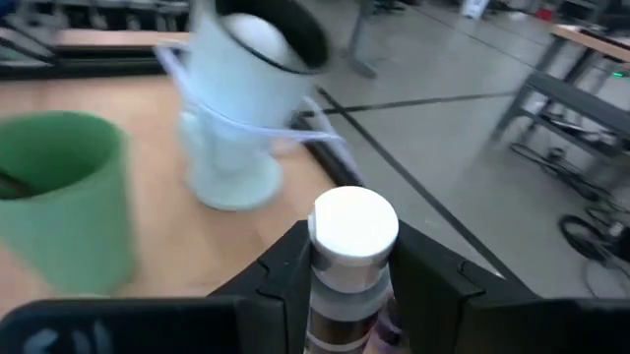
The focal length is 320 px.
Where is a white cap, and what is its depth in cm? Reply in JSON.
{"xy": [352, 219], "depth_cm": 9.7}
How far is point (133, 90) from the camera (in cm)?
47.3
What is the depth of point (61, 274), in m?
0.217
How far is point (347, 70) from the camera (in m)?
2.890
